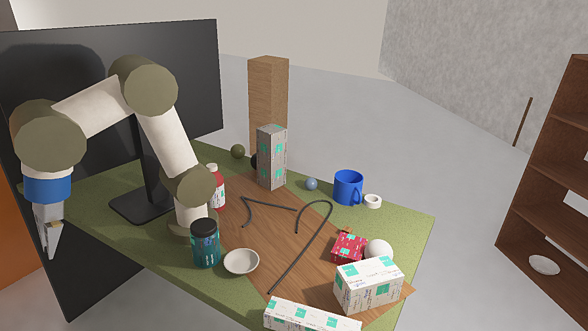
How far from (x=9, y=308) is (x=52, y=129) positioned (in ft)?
4.372

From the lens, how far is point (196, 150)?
4.358ft

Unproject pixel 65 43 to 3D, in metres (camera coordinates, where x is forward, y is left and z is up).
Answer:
(0.711, 0.478, 0.254)

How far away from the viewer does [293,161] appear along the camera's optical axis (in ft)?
8.771

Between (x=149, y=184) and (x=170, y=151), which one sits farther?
(x=149, y=184)

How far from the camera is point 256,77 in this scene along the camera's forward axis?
7.899ft

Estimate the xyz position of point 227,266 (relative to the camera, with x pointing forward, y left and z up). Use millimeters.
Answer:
(781, 153, -231)

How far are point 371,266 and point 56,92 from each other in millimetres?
763

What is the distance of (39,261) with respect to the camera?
5.263ft

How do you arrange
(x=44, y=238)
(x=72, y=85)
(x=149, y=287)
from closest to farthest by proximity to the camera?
1. (x=44, y=238)
2. (x=72, y=85)
3. (x=149, y=287)

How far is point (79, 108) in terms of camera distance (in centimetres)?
60.0

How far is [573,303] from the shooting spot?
5.029ft

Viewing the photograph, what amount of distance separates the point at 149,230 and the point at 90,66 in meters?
0.425

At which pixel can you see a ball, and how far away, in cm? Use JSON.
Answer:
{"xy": [237, 151], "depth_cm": 124.4}

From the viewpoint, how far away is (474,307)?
150.9 cm

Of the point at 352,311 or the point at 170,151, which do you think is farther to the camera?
the point at 170,151

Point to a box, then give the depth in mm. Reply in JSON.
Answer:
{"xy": [367, 284], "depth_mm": 668}

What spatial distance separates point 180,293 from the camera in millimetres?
1517

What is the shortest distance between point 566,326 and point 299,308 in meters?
1.443
